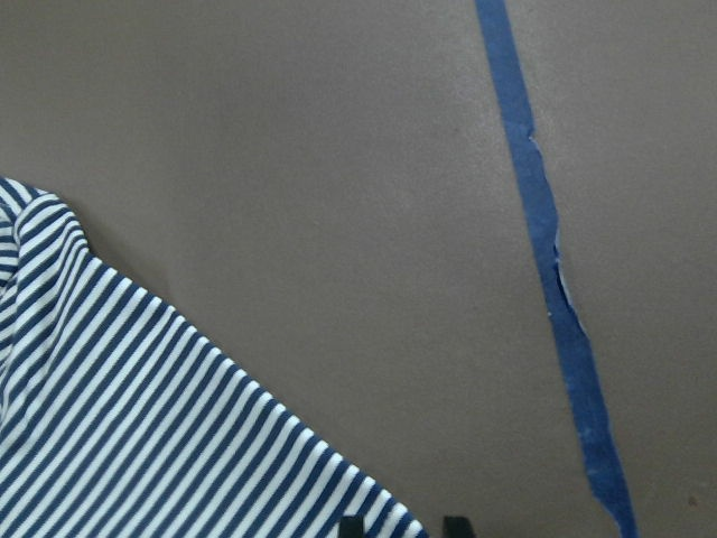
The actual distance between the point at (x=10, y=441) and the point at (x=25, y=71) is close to 0.157 m.
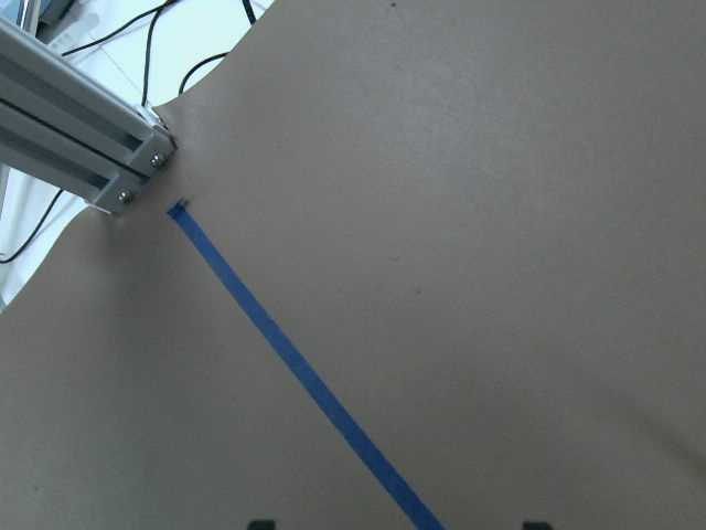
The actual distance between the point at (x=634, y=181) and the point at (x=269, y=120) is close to 0.210 m.
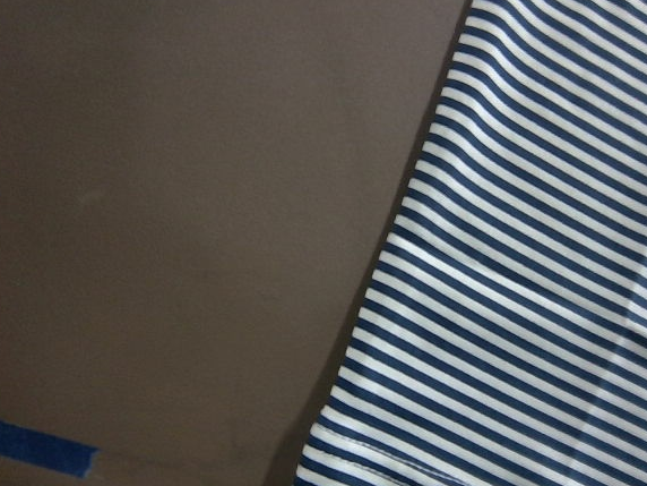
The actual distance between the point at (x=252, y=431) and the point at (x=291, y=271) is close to 0.052 m.
